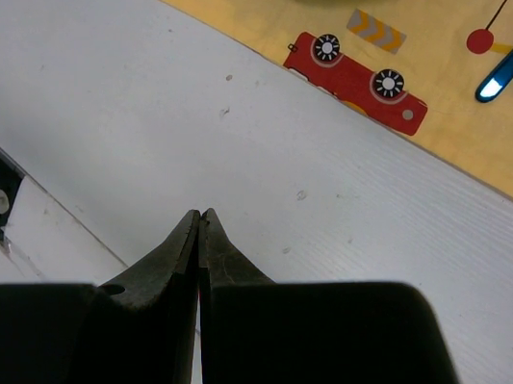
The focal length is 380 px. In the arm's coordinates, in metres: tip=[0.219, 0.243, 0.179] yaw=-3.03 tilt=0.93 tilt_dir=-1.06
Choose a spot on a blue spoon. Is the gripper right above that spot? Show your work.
Blue spoon: pixel (506, 69)
Where the gripper would land: (305, 182)
Offset right in the image: about 0.121 m
Offset up in the image: about 0.070 m
Image right, in the arm's axes = (cos(yaw), sin(yaw)) = (cos(-3.03), sin(-3.03)) = (-0.994, -0.111)
Image up, in the arm's axes = (-sin(yaw), cos(yaw)) = (0.111, -0.994)
Move = offset right * image right + offset up * image up = 0.121 * (-0.994, -0.111) + 0.070 * (0.111, -0.994) = (-0.113, -0.083) m
Target = tip + move = (0.219, 0.243) + (-0.113, -0.083) = (0.106, 0.160) m
Length of the move = sqrt((-0.113)^2 + (-0.083)^2) = 0.140 m
Lined up (within 0.02 m)? 0.140 >= 0.02, so no
